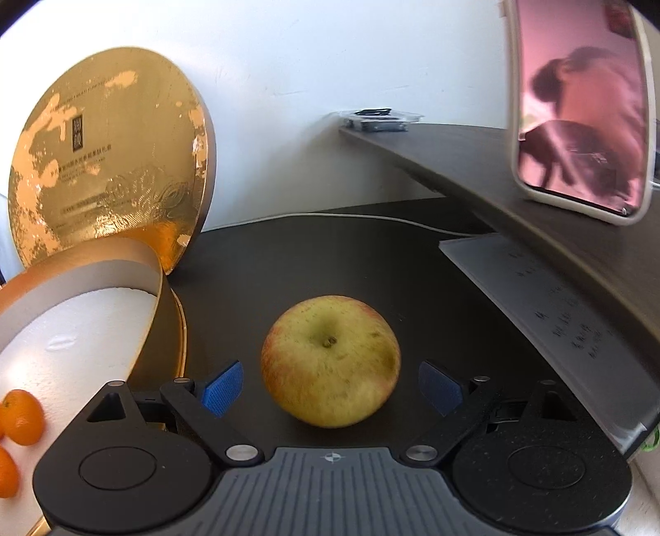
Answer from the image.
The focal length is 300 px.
> Determine whether the spot at (375, 433) is located at a distance greater than 210 mm from the camera. Write 1 for yes and 0 for no.
0
> Let me know whether the spot at (325, 82) is farther from the camera than 200 mm. Write 1 for yes and 0 for no.
1
> Tell me how far into the scene the spot at (429, 266) sits, measured from the camera.
Approximately 315 mm
> What's the distance to the spot at (458, 182) from the camera position?
Approximately 147 mm
> what is distance of the spot at (117, 190) to the camera
Approximately 279 mm
> Compute the depth of the spot at (262, 327) in camera coordinates.
Approximately 255 mm
> How much is the distance from the spot at (429, 266) to the spot at (458, 182)?
Approximately 174 mm
